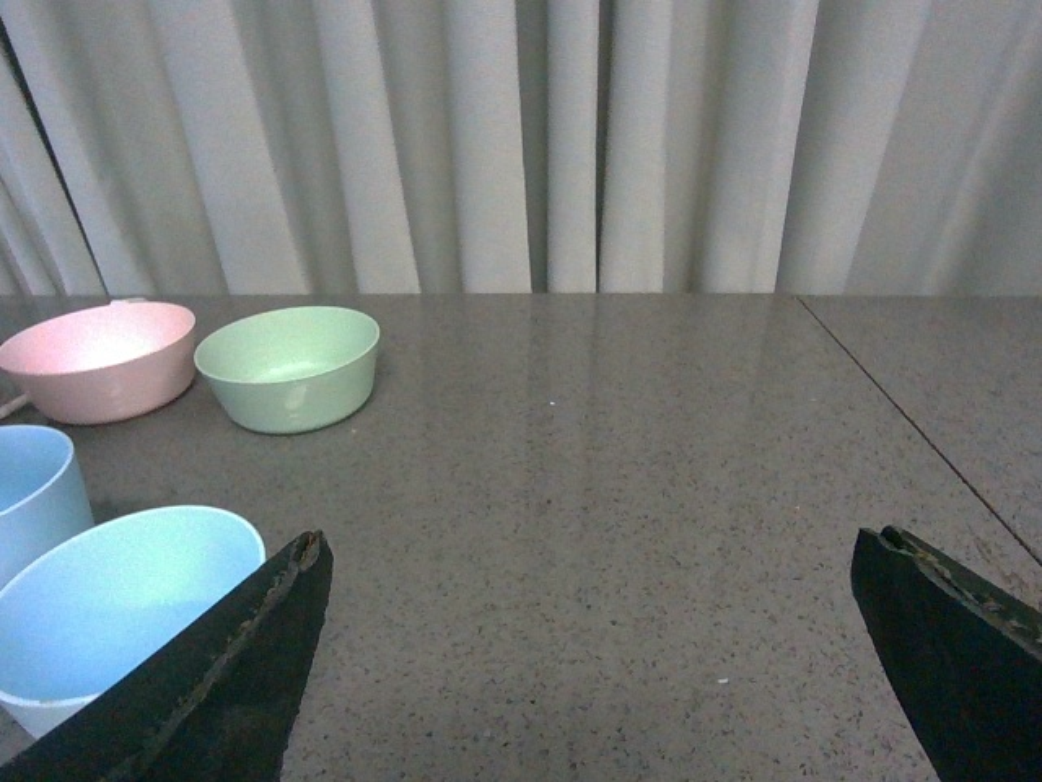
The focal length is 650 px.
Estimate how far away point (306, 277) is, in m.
0.646
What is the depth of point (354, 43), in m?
0.518
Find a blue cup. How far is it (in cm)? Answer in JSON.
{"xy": [44, 509], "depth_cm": 24.0}
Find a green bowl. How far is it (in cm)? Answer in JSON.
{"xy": [269, 391], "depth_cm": 38.3}
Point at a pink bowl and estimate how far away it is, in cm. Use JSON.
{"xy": [77, 382], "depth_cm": 39.9}
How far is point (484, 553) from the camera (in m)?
0.318
